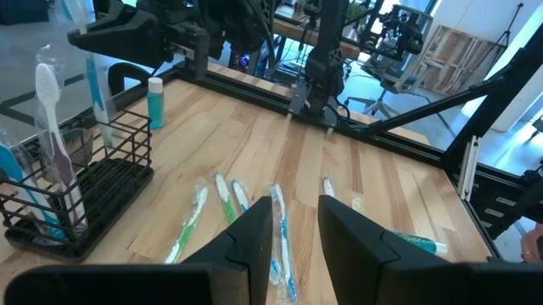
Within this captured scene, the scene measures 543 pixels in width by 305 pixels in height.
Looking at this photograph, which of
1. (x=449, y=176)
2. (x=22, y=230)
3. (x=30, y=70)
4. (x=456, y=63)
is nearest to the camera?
(x=22, y=230)

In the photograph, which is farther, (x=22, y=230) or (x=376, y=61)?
(x=376, y=61)

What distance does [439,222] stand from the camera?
0.509 m

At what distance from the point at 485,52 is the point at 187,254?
4771mm

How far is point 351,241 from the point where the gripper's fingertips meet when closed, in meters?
0.038

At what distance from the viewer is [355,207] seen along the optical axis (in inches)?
18.86

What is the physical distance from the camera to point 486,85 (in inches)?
22.32

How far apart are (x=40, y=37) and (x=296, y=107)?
10.468 feet

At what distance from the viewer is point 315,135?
0.657 metres

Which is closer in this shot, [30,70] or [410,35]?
[410,35]

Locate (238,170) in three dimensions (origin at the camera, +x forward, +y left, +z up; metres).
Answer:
(0.479, 0.060, -0.027)

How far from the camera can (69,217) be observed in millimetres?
263

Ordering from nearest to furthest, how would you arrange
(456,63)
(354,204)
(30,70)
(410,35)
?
1. (354,204)
2. (410,35)
3. (30,70)
4. (456,63)

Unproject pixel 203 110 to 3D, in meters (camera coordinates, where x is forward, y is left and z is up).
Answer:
(0.612, 0.156, 0.099)

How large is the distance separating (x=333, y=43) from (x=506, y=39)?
14.317 ft

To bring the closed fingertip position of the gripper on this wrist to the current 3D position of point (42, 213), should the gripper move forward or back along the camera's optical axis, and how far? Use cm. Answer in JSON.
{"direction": "forward", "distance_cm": 14.0}

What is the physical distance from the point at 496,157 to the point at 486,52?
1644 millimetres

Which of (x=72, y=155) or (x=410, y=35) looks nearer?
(x=72, y=155)

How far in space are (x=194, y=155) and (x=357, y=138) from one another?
410mm

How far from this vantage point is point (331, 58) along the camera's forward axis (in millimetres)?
602

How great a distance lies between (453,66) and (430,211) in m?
4.301

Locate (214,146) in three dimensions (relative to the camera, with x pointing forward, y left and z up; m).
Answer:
(0.515, 0.111, 0.015)

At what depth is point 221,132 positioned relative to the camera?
558 millimetres

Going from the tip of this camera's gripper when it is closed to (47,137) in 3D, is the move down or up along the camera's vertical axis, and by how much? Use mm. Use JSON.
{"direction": "up", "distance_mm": 34}

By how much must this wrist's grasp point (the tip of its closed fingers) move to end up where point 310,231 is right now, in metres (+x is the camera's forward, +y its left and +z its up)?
(0.299, -0.046, -0.095)

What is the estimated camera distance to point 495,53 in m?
3.673

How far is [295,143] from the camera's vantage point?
600 mm
